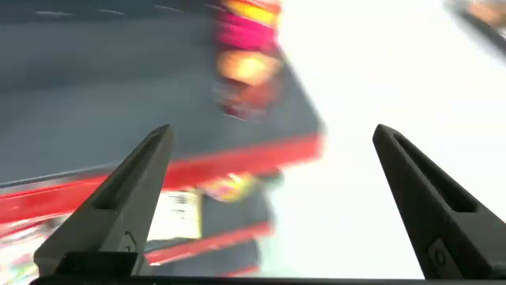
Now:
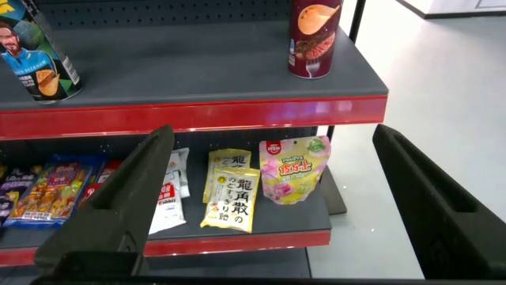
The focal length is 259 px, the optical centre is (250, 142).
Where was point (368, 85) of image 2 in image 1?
[302, 125]
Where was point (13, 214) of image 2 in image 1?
out of view
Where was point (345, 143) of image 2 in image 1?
hidden
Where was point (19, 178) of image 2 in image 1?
out of view
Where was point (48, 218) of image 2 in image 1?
out of view
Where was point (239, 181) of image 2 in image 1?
hidden
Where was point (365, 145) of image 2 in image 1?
hidden
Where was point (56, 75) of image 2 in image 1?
out of view
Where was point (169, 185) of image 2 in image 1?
hidden
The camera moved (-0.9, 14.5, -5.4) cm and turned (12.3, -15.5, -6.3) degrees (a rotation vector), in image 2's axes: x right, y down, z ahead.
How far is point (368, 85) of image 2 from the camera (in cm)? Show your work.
Match in image 1: (302, 125)
Lens distortion: small
Without the rotation = (302, 125) rotated by (-12.3, 15.5, 6.3) degrees = (381, 193)
Shift in y = 193 − 85 = 108 px
Pixels from centre = 193 − 142 = 51 px
Depth = (focal length × move down − pixels from centre × move ahead) ÷ shift = (259 × 14.5 − 51 × (-5.4)) ÷ 108 = (3755.5 − (-275.4)) ÷ 108 = 4030.9 ÷ 108 = 37.3 cm
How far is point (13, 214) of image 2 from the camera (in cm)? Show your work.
Match in image 1: out of view, so can't triangulate
Depth ≈ 67.4 cm
